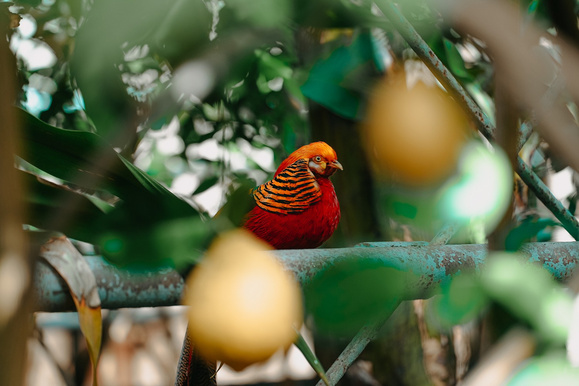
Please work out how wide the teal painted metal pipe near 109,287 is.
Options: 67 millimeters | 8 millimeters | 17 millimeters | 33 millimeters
67 millimeters
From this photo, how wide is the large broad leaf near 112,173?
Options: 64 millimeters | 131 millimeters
131 millimeters
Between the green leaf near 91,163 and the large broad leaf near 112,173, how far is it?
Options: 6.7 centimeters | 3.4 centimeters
3.4 centimeters
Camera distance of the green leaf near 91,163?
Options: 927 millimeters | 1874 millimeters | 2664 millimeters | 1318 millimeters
927 millimeters
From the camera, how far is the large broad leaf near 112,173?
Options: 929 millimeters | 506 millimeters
929 millimeters
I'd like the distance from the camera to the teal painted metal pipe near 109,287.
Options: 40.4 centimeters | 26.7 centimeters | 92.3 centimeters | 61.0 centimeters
92.3 centimeters
